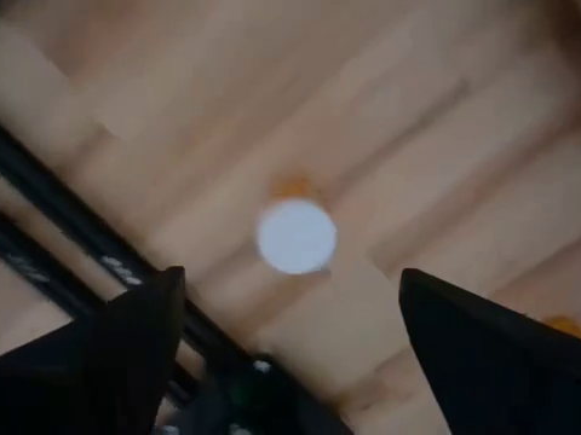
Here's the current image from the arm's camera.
| the point at column 225, row 247 depth estimate | 30 cm |
| the point at column 228, row 324 depth estimate | 32 cm |
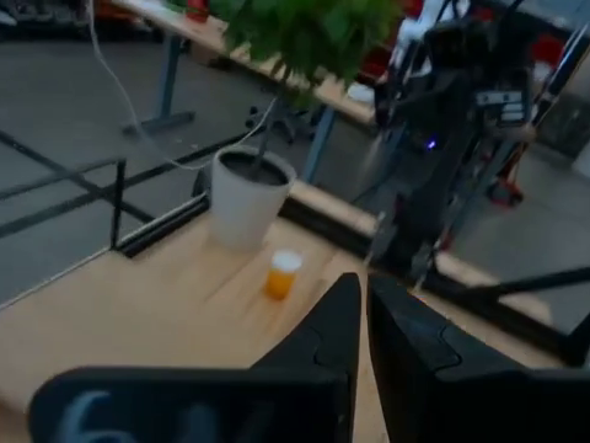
| the point at column 436, row 345 depth estimate | 6 cm |
| the point at column 97, row 154 depth estimate | 248 cm |
